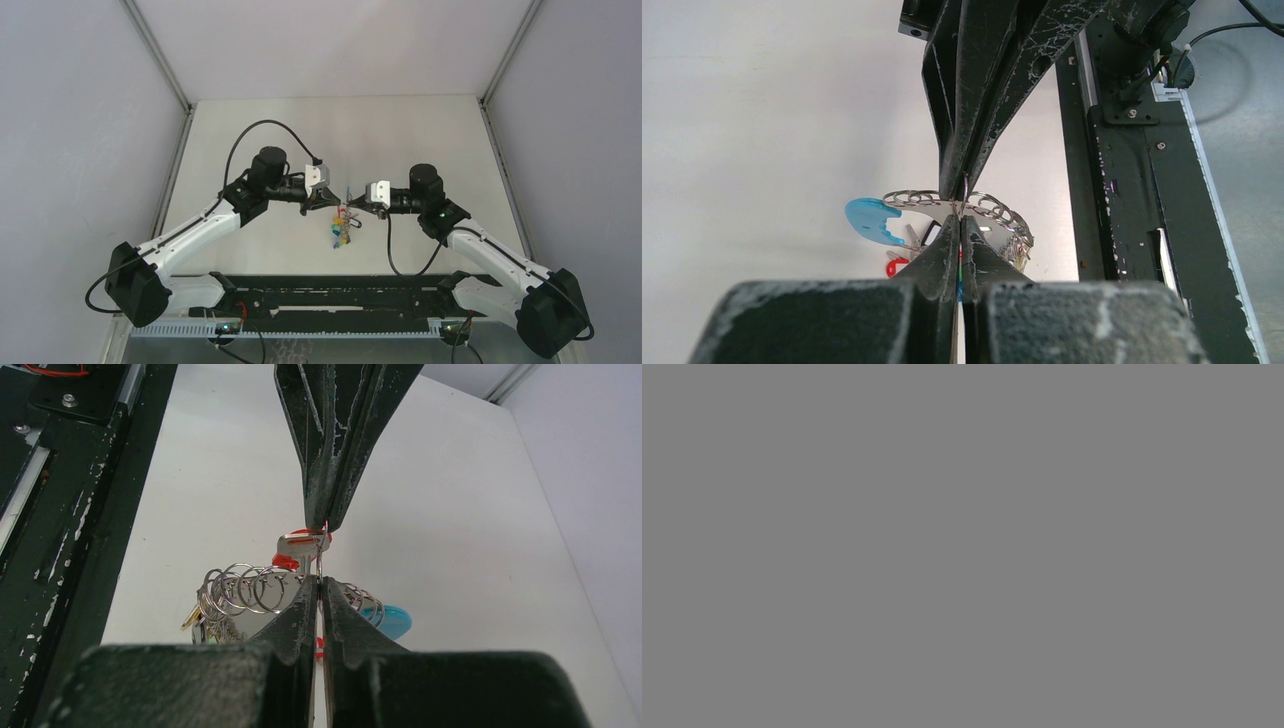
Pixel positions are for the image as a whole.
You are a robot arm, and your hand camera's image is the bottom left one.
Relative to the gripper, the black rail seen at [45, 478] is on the left.
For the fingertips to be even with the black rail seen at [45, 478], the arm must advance 6.6 inches.
